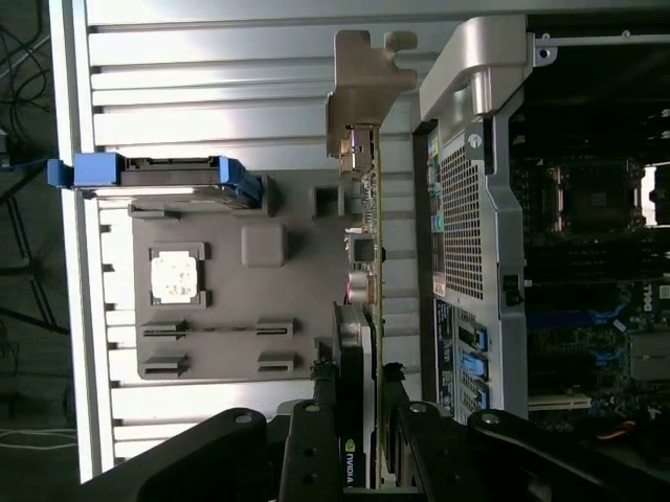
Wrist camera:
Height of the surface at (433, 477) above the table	13.4 inches
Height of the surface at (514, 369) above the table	6.4 inches
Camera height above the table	16.4 inches
